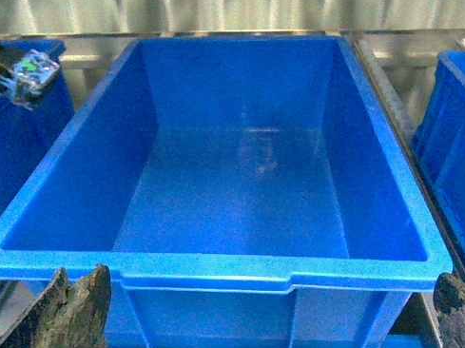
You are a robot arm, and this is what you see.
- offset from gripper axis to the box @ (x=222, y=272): left: 2 centimeters / down: 10 centimeters
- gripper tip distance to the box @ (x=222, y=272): 16 centimeters
